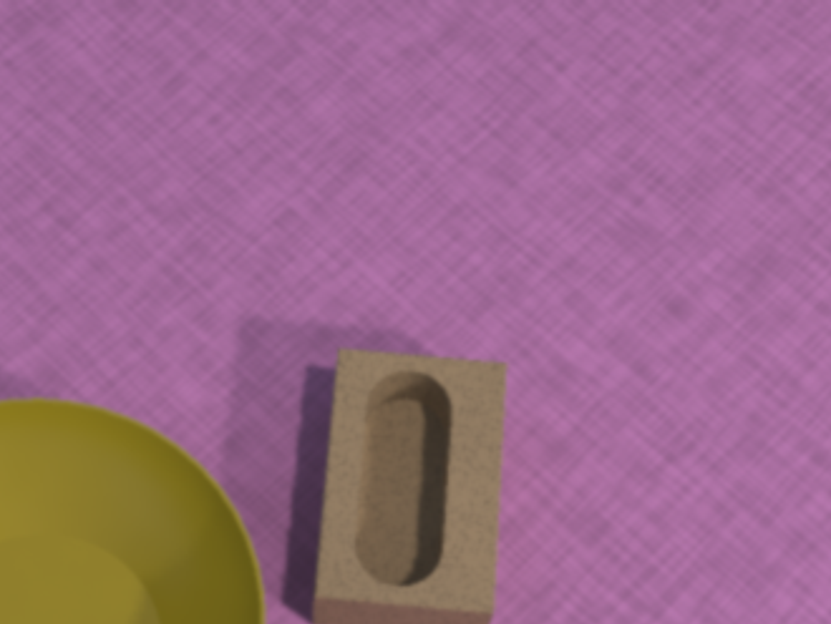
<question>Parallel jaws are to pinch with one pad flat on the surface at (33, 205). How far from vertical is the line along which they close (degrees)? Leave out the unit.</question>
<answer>0</answer>
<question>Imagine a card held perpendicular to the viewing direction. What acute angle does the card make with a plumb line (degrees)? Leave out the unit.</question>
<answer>62</answer>
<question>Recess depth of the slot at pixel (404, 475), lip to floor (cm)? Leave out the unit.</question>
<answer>2</answer>
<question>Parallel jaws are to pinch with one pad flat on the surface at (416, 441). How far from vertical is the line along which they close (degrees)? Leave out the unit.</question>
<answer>0</answer>
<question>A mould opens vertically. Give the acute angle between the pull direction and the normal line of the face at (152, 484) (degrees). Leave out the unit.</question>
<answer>48</answer>
